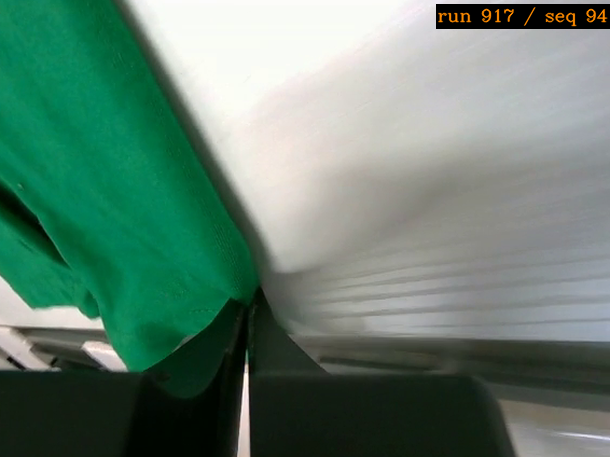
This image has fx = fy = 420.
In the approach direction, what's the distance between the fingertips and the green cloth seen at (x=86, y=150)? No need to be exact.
2cm
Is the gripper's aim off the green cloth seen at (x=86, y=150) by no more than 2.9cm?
no
